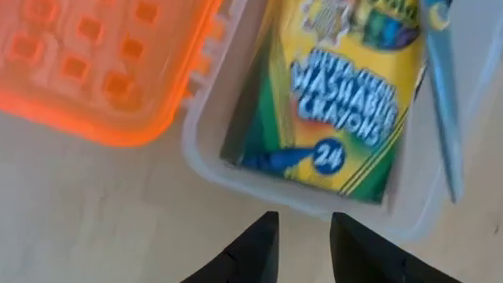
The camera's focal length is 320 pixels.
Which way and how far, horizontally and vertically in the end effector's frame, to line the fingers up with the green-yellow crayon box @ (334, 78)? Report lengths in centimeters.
1.3 centimetres to the right and 4.6 centimetres up
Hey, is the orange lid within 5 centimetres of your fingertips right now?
No
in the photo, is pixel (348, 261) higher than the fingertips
No
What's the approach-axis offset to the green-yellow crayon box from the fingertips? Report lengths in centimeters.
About 3.9 centimetres
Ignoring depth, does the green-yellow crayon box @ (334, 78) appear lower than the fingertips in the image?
No
